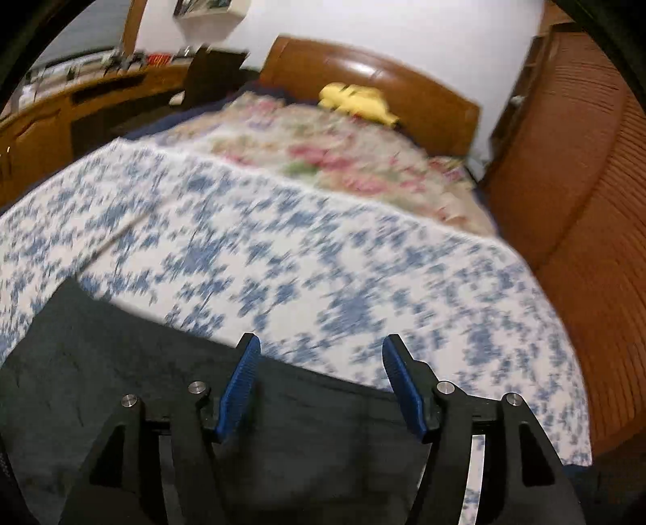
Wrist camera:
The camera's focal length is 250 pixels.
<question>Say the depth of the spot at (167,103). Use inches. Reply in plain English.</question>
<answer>Along the camera's viewing axis, the spot at (167,103) is 40.7 in out.</answer>
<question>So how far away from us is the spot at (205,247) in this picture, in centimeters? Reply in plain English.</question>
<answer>The distance between the lens and the spot at (205,247) is 35.2 cm.</answer>
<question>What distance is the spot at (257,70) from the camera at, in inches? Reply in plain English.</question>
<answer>The distance from the camera to the spot at (257,70) is 46.9 in.</answer>
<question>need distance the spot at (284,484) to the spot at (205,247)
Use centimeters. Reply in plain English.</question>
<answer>The spot at (284,484) and the spot at (205,247) sit about 33.4 cm from each other.</answer>
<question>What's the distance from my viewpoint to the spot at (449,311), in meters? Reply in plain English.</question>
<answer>In this image, the depth of the spot at (449,311) is roughly 0.382 m.</answer>
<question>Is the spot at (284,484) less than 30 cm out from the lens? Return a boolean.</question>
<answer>True</answer>
